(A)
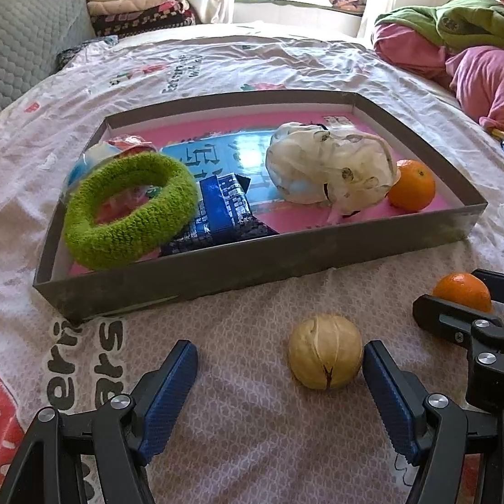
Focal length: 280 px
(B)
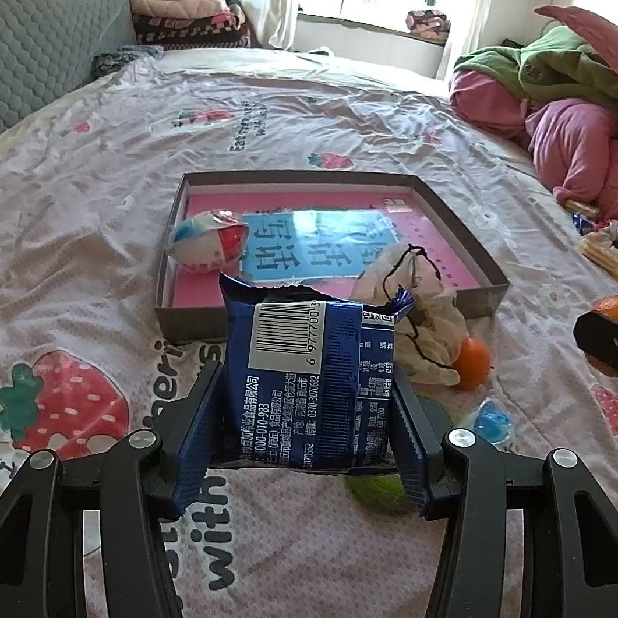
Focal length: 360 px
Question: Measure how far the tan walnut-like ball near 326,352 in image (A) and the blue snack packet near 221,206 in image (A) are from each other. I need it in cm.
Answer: 9.1 cm

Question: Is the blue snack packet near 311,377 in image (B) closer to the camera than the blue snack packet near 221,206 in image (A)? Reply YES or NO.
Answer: YES

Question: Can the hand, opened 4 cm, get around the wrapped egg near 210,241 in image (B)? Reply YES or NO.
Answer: NO

